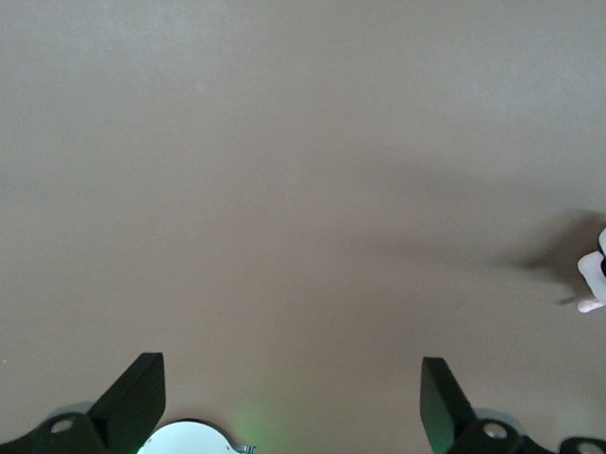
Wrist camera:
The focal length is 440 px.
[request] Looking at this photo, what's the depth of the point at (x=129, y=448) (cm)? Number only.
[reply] 12.9
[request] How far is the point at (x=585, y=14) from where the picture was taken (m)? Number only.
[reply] 0.527
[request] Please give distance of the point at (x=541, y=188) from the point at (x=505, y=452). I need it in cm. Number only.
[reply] 58.6
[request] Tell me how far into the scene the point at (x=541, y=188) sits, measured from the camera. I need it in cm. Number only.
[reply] 59.5
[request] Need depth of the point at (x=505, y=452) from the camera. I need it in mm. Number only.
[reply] 97
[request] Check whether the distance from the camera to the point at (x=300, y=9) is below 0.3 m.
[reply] No
